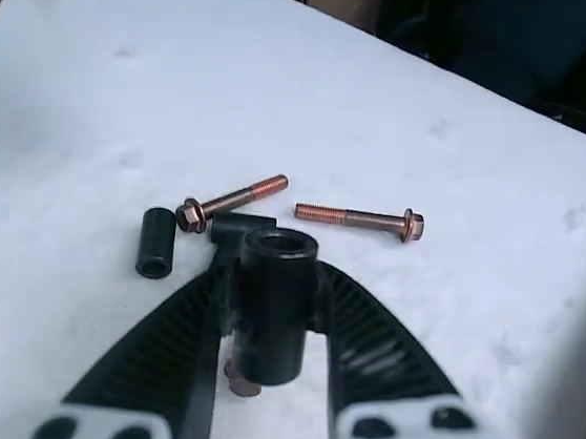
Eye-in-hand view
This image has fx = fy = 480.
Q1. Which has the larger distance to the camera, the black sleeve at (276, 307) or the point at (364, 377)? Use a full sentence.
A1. Of the black sleeve at (276, 307) and the point at (364, 377), the one with the larger depth is the black sleeve at (276, 307).

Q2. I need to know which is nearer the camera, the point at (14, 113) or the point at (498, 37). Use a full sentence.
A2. In the comparison between the point at (14, 113) and the point at (498, 37), the closer to the camera is the point at (14, 113).

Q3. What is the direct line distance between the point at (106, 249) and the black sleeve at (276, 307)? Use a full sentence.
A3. The segment joining the point at (106, 249) and the black sleeve at (276, 307) has a length of 14.8 cm.

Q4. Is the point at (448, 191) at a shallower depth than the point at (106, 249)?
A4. No.

